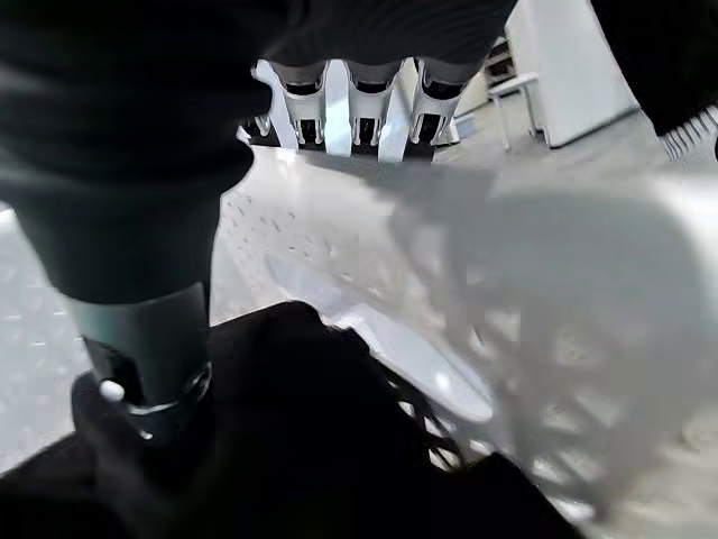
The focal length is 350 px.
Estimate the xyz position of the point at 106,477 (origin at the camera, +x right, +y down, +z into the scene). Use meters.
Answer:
(-0.055, 0.045, 0.083)

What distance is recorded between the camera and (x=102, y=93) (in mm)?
42

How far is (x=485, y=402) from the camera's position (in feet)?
0.28

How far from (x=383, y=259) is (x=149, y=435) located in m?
0.07

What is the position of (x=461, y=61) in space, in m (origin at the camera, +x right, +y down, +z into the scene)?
(0.032, -0.059, 0.094)

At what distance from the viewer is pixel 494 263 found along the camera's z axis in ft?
0.23

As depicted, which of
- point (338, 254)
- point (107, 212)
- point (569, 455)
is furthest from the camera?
point (338, 254)

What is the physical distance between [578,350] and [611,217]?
0.03 m

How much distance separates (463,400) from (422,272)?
1.42 inches

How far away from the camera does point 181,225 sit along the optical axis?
57mm

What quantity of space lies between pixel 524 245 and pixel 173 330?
81 mm

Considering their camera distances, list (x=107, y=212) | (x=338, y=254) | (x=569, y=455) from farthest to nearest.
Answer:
(x=338, y=254), (x=569, y=455), (x=107, y=212)

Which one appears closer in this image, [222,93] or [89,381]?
[222,93]

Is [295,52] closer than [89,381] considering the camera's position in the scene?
Yes

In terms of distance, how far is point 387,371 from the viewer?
0.361 feet

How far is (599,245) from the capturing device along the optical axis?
0.07 metres

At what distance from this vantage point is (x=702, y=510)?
73 millimetres

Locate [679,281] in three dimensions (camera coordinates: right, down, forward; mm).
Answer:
(57, -1, 60)

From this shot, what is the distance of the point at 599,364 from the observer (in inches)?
2.35

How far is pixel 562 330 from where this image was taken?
6.3 centimetres

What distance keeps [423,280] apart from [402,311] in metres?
0.01

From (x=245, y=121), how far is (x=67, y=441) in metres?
0.10

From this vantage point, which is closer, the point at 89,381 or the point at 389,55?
the point at 389,55
